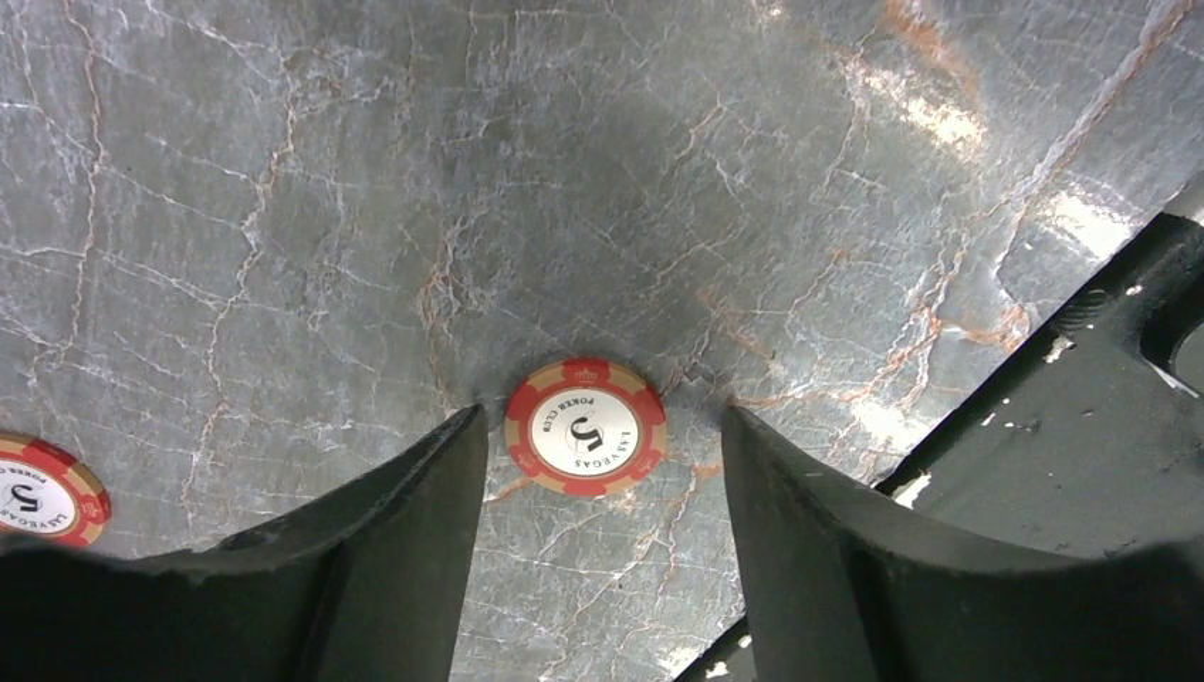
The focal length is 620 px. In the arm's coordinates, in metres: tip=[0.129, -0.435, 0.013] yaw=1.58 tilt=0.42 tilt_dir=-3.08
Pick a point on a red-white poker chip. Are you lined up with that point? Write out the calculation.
Red-white poker chip: pixel (587, 429)
Spot straight below the gripper: (603, 420)
Gap right in the picture ≈ -0.003 m
Gap up in the picture ≈ 0.001 m
Picture right, in the arm's axes = (cos(yaw), sin(yaw)) = (cos(1.58), sin(1.58)) = (-0.009, 1.000)
Picture up, in the arm's axes = (-sin(yaw), cos(yaw)) = (-1.000, -0.009)
Move = gap right × picture right + gap up × picture up = -0.003 × (-0.009, 1.000) + 0.001 × (-1.000, -0.009) = (-0.001, -0.003) m
Target = tip + move = (0.129, -0.435) + (-0.001, -0.003) = (0.128, -0.438) m
Distance to move = √((-0.001)² + (-0.003)²) = 0.003 m
Lined up (within 0.02 m)? 0.003 < 0.02, so yes
